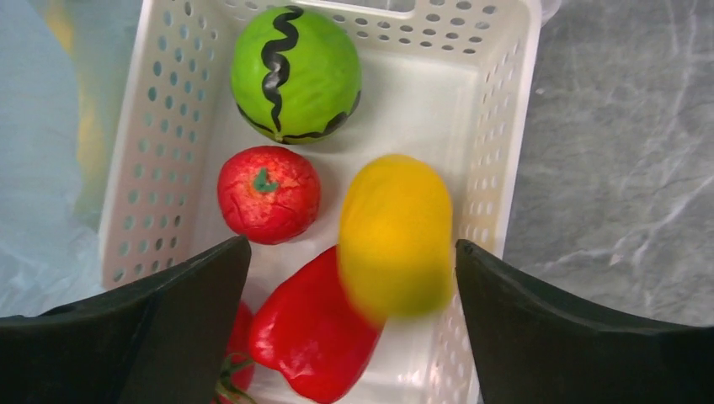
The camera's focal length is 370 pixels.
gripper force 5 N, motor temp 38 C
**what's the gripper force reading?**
5 N

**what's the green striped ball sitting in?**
the white basket

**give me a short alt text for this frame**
A dark two-fingered gripper over a white basket of colourful produce-like items.

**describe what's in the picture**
A white perforated basket on a grey marbled surface holds a green ball with dark wavy stripes and several red items, with a blurry yellow object between two dark gripper fingers.

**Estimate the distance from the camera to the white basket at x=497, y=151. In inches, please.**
approximately 8.0 inches

